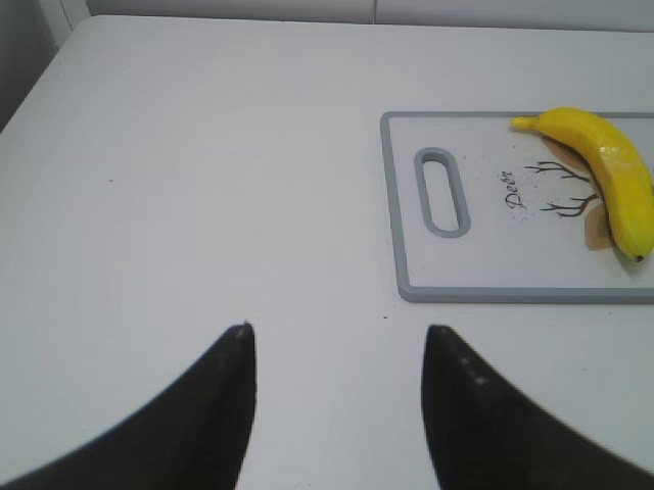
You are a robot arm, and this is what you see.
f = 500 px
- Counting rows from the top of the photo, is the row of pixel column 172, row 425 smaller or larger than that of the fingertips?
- The row number is larger for pixel column 172, row 425.
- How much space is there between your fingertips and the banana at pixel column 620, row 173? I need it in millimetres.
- 401 mm, roughly.
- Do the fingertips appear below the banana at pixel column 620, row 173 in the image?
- Yes.
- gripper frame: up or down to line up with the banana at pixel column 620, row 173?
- It's down.
